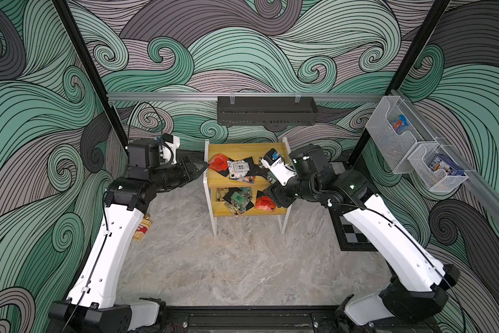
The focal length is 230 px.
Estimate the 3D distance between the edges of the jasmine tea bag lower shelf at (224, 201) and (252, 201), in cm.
10.6
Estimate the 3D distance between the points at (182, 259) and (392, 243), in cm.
71.5
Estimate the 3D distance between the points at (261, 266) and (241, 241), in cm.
12.8
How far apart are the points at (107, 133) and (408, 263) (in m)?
1.133
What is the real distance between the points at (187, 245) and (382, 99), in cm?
96.2
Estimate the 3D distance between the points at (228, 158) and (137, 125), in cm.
58.5
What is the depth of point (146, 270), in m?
0.872
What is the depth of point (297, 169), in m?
0.499
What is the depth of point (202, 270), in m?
0.864
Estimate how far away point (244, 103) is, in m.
0.981
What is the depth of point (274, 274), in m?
0.862
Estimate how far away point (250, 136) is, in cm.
115.6
